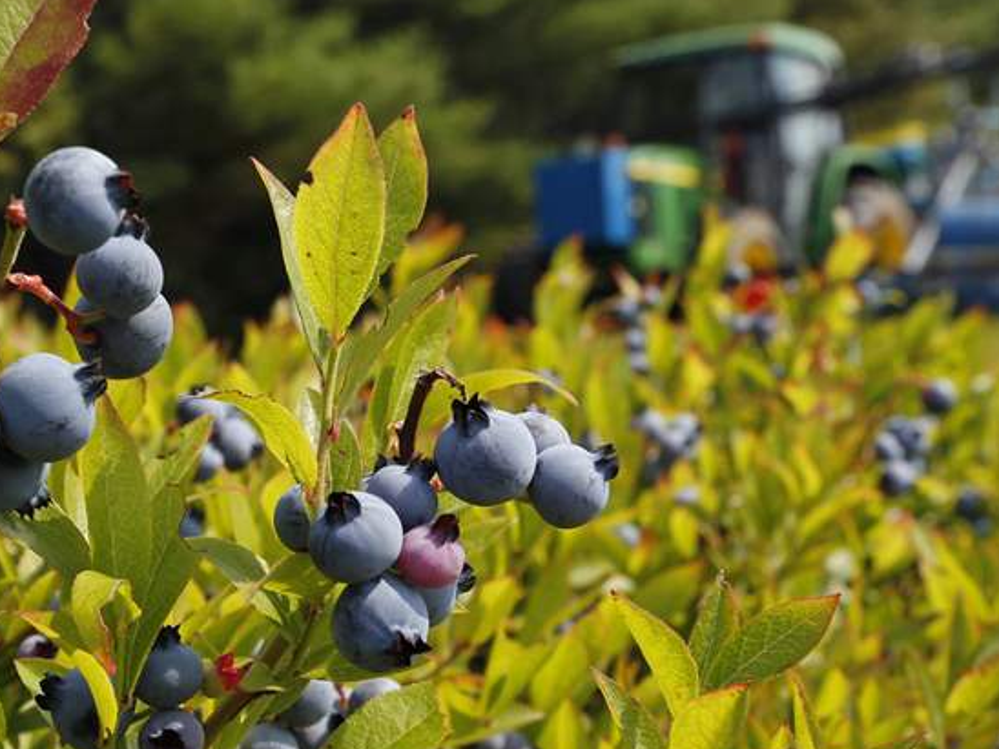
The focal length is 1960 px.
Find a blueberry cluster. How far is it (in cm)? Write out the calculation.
Location: (425, 542)
Endpoints: (334, 607), (567, 436)
Span in the image = sqrt((567 - 334)^2 + (607 - 436)^2) = 289 px
Actual span ≈ 2.7 cm
Depth = focal length * actual span / span in the image = 1960 * 2.7 / 289 = 18.3 cm
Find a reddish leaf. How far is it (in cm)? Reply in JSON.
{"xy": [26, 26], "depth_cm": 18.1}
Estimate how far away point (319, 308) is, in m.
0.192
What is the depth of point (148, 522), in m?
0.196
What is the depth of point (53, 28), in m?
0.181
